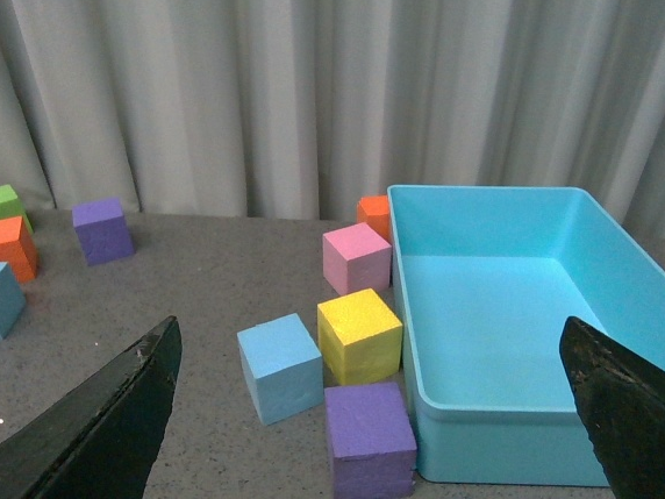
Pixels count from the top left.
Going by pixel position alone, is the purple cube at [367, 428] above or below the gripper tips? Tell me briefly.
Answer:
In the picture, the purple cube at [367, 428] is below the gripper tips.
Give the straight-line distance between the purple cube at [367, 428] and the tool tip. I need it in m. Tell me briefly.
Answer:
Approximately 0.262 m.
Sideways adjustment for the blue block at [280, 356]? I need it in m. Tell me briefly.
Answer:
About 0.045 m to the left, I think.
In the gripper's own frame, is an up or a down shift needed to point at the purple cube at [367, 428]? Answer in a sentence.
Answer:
To aim directly at the purple cube at [367, 428], the end effector must shift, in its own frame, down.
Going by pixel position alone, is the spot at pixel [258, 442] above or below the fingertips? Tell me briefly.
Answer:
The spot at pixel [258, 442] appears below the fingertips in the image.
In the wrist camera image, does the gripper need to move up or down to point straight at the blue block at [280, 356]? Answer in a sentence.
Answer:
Shift down, then it points at the blue block at [280, 356].
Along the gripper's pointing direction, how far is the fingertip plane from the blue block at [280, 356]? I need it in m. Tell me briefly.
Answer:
0.206 m forward.
